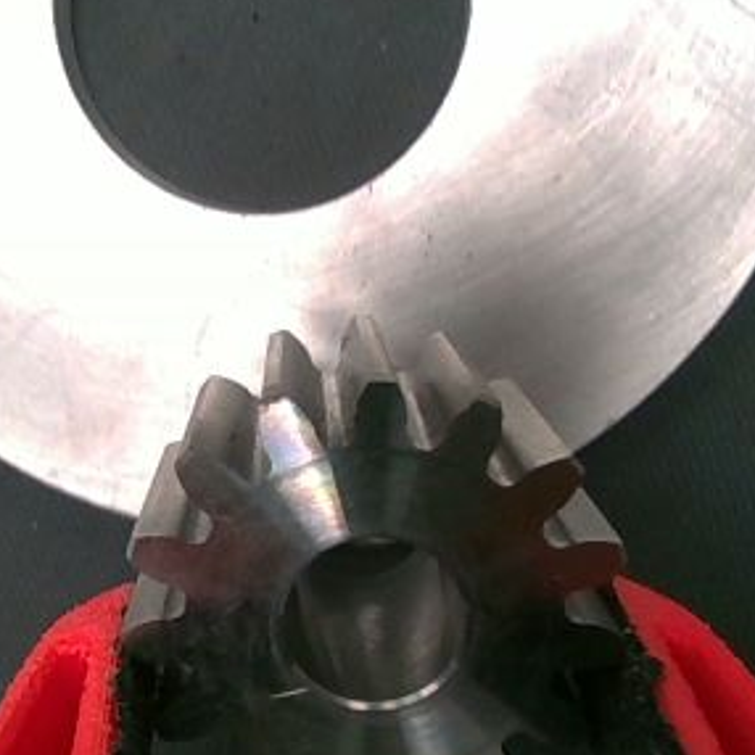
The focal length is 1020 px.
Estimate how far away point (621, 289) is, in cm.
12.7
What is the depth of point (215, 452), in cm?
8.2
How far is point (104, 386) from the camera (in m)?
0.135
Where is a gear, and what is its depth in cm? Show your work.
Position in the image: (307, 619)
Edge pixels: (197, 706), (563, 446)
Size in pixels = √((563 - 197)² + (706 - 446)²) = 449 px
Real size ≈ 3.7 cm
Depth = focal length × real size / size in pixels = 1020 × 3.7 / 449 = 8.4 cm
